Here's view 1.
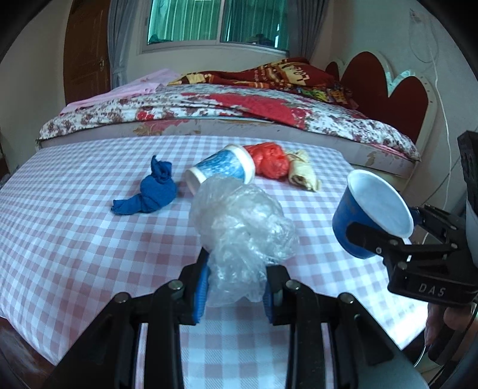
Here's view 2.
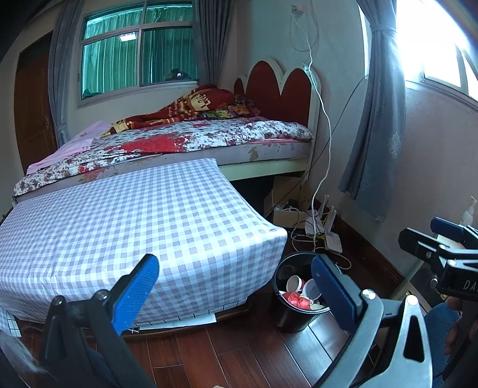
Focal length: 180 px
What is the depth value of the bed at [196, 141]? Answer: 82.3cm
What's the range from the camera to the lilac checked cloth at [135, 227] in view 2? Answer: 38.9cm
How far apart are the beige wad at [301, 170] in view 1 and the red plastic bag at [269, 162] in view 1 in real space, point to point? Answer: 5.9cm
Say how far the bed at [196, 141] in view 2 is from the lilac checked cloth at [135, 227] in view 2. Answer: 56.1cm
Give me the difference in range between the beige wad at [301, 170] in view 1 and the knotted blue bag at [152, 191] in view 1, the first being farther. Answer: 7.2cm
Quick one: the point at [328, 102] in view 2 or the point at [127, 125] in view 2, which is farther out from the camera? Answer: the point at [127, 125] in view 2
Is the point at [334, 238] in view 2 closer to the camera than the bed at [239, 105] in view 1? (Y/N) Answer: N
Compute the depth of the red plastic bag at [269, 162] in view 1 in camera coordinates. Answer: 30.7cm
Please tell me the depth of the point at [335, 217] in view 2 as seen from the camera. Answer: 104.6cm
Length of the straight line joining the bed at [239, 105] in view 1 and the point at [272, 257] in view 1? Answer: 52.7cm
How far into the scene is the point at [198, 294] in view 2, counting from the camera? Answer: 37.7cm
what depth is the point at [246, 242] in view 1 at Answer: 9.4cm
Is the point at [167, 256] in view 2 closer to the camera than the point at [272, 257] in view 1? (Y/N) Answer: N
